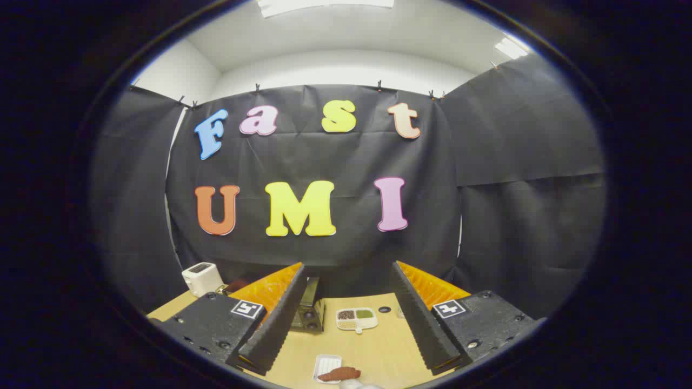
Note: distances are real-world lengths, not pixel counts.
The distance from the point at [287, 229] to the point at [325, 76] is 111.1 cm.
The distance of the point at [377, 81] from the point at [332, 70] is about 33.1 cm.
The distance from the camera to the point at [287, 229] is 81.0 cm.
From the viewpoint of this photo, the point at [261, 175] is 81.6 cm away.
